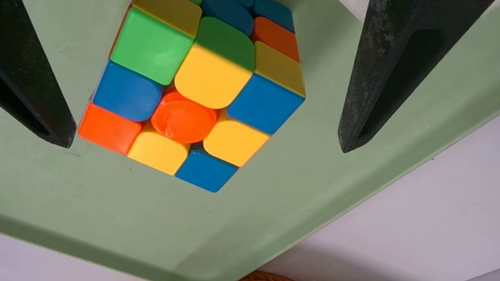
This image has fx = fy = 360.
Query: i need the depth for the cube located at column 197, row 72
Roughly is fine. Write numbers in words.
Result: ninety-seven millimetres
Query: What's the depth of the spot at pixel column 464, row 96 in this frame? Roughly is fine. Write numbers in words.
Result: one hundred sixty-seven millimetres
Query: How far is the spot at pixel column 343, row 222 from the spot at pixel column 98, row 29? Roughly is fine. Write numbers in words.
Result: one hundred ninety-eight millimetres
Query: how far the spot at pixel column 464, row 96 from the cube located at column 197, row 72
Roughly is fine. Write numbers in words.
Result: one hundred thirty-four millimetres
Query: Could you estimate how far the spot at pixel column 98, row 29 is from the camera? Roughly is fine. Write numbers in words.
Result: one hundred forty-nine millimetres
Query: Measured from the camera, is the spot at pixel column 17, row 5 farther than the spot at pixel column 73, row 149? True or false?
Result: false
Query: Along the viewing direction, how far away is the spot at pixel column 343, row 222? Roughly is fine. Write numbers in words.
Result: two hundred fifty-four millimetres
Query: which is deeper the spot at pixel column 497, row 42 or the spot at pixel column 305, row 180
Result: the spot at pixel column 305, row 180
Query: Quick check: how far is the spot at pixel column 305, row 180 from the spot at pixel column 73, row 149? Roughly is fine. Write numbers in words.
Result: one hundred thirty-nine millimetres
